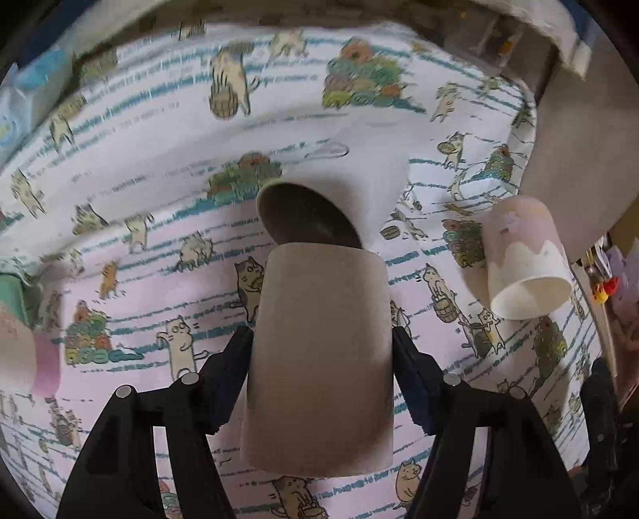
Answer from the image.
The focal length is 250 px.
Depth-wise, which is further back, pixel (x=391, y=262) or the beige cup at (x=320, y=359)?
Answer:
Pixel (x=391, y=262).
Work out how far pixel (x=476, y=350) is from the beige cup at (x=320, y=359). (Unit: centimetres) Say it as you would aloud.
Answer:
Fifteen centimetres.
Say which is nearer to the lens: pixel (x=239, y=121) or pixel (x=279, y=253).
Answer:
Pixel (x=279, y=253).
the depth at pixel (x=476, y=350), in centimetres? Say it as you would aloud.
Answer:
Sixteen centimetres.
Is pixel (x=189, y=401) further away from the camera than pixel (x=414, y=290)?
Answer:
No.
